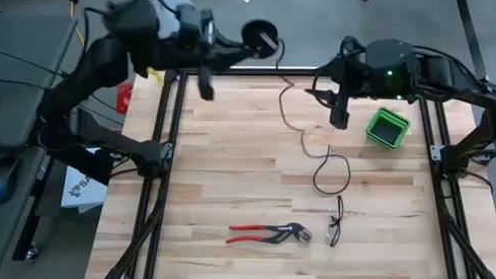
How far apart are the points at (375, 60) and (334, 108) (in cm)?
12.7
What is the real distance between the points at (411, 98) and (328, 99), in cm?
15.2
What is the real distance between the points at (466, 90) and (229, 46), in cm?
42.5
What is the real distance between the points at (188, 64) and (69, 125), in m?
0.304
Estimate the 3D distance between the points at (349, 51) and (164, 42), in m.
0.338
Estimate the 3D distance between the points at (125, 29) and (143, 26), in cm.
2.6
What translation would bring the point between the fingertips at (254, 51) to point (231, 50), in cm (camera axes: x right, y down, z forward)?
-3.9, 0.3, -2.0
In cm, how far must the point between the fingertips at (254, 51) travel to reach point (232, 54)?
4.4
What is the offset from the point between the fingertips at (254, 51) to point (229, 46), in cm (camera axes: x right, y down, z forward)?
-4.4, -0.7, -1.1
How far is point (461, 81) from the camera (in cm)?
55.6
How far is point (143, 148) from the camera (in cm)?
89.4
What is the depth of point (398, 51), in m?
0.509
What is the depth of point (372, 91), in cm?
59.5
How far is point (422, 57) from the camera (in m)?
0.570
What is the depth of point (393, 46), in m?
0.516
